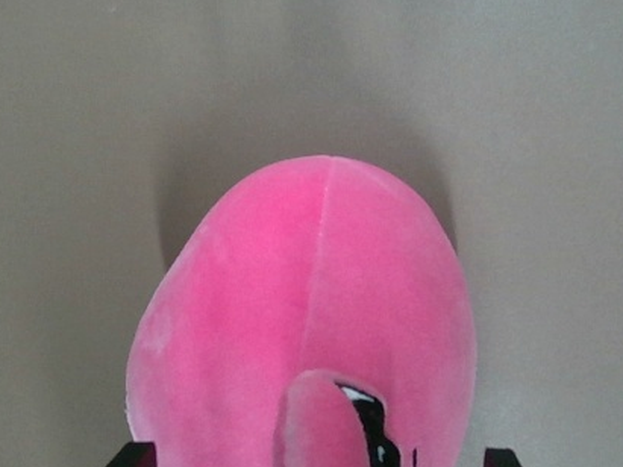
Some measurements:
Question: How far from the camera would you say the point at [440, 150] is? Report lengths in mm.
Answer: 285 millimetres

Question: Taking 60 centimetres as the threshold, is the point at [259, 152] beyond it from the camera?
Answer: No

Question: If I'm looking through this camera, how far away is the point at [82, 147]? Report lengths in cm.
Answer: 31.8 centimetres

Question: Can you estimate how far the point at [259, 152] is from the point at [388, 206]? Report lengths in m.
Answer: 0.099 metres

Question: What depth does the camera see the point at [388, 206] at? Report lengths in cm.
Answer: 22.6 centimetres

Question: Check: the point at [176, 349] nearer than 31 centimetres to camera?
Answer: Yes

